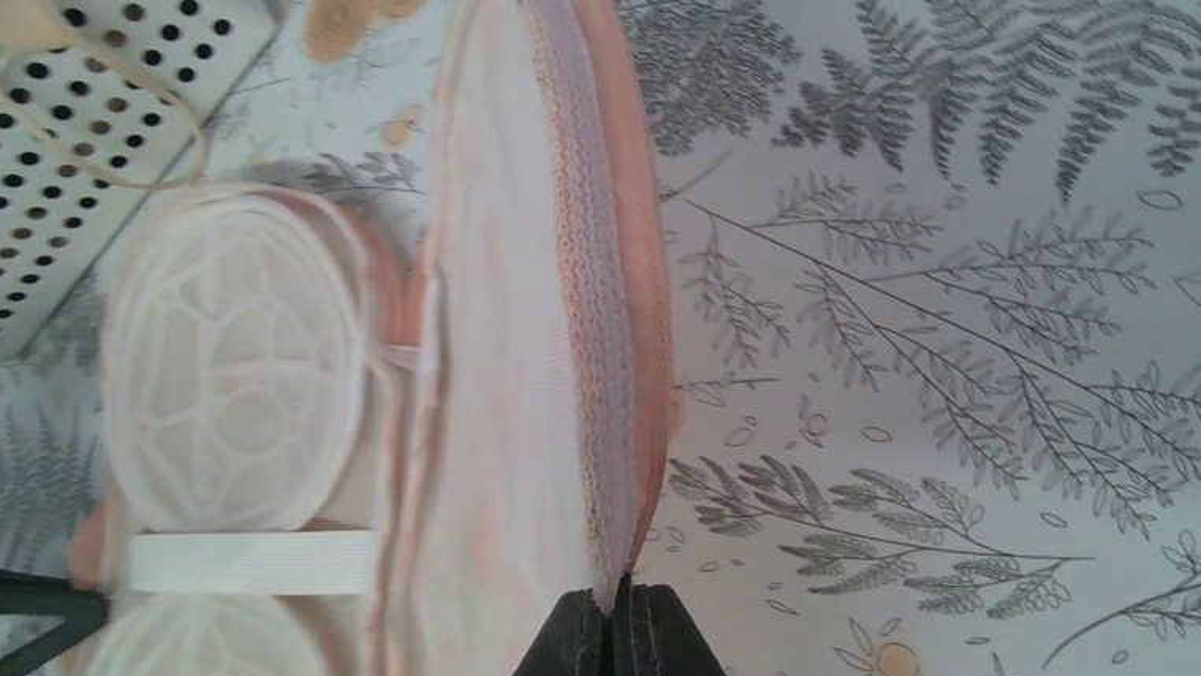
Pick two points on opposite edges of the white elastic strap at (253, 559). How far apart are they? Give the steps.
True size: about 2.3 cm
Endpoints: (253, 534), (253, 592)
Size in the image = 592 - 534 = 58 px
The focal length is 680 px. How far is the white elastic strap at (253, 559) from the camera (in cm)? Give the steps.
Depth = focal length * true size / size in the image = 680 * 2.3 / 58 = 27.0 cm
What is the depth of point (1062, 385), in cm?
17.3
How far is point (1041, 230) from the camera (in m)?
0.179
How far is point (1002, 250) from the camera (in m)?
0.183
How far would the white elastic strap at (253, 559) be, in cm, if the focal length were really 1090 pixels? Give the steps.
Depth = focal length * true size / size in the image = 1090 * 2.3 / 58 = 43.2 cm
